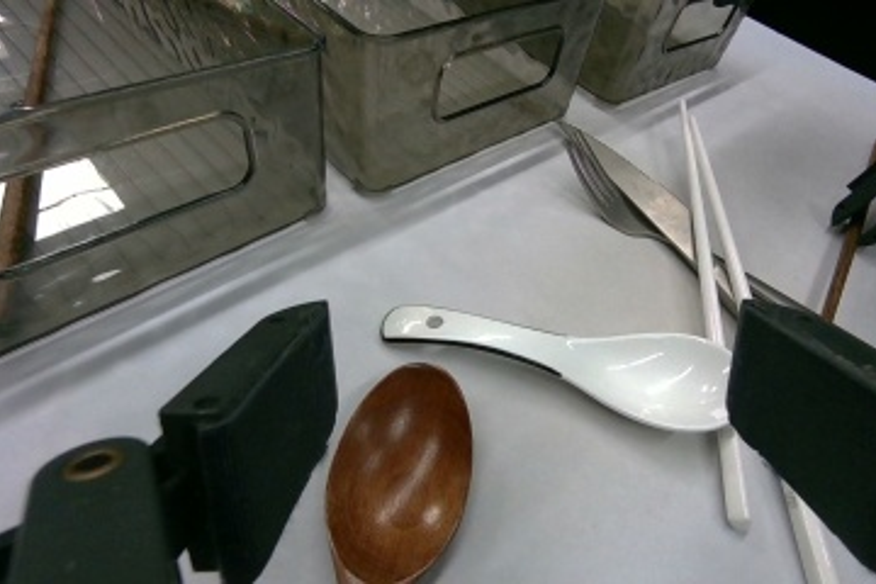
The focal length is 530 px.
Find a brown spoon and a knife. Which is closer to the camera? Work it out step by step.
Brown spoon: at (402, 456), depth ~ 15.6 cm
Knife: at (660, 210), depth ~ 26.9 cm
Compare the depths: 15.6 < 26.9
Closer to the camera: brown spoon
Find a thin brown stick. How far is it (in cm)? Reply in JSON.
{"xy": [850, 237], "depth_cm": 29.2}
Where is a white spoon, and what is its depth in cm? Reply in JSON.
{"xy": [653, 375], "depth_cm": 19.9}
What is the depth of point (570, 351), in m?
0.196
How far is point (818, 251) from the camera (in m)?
0.287
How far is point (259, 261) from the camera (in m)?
0.209
